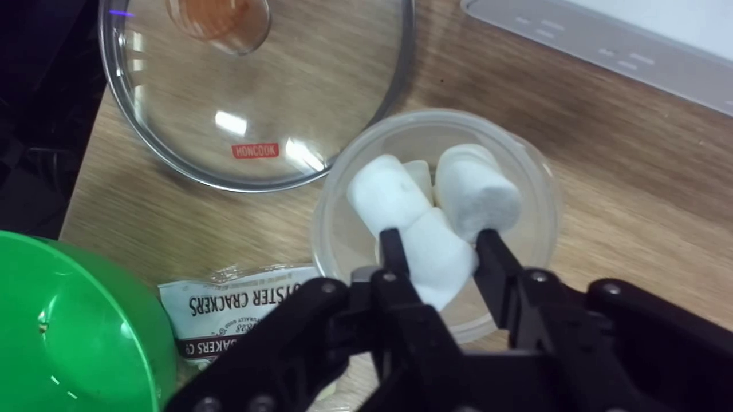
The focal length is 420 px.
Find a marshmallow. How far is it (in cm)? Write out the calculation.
Pixel: (441, 256)
Opposite edges: (409, 228), (460, 290)
Size in pixels = sqrt((460 - 409)^2 + (290 - 228)^2) = 80 px
Actual size: about 3.0 cm
Depth = focal length * actual size / size in pixels = 420 * 3.0 / 80 = 15.8 cm
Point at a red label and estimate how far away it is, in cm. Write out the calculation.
Pixel: (258, 150)
Opposite edges: (232, 152), (279, 149)
Size in pixels = sqrt((279 - 232)^2 + (152 - 149)^2) = 47 px
Actual size: about 2.4 cm
Depth = focal length * actual size / size in pixels = 420 * 2.4 / 47 = 21.4 cm
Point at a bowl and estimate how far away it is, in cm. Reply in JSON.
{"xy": [413, 136], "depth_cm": 18.0}
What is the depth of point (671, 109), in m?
0.204
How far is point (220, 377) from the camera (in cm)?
8.5
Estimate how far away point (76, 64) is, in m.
0.274
